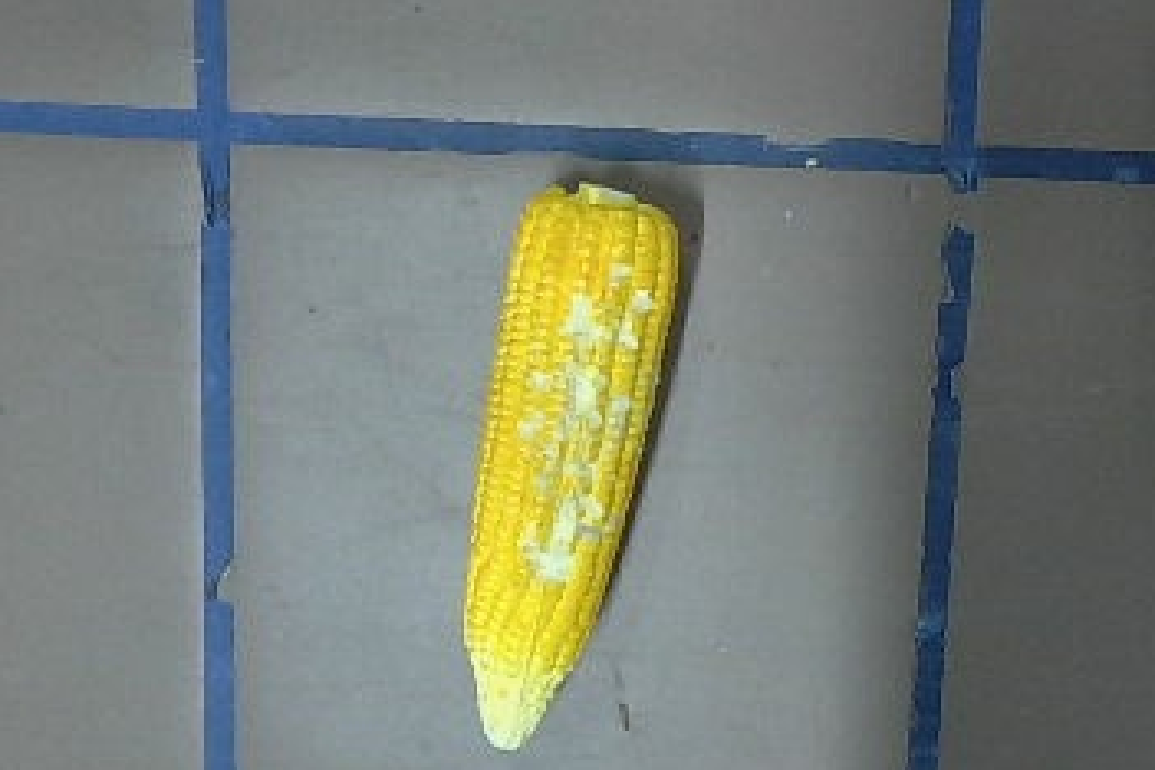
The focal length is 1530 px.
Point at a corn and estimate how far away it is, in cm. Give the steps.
Position in the image: (593, 268)
Edges: (510, 750), (608, 192)
Size in pixels = sqrt((608 - 510)^2 + (750 - 192)^2) = 567 px
Actual size ≈ 18.3 cm
Depth = focal length * actual size / size in pixels = 1530 * 18.3 / 567 = 49.4 cm
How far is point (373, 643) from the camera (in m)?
0.514
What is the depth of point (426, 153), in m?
0.485
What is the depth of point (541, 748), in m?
0.520
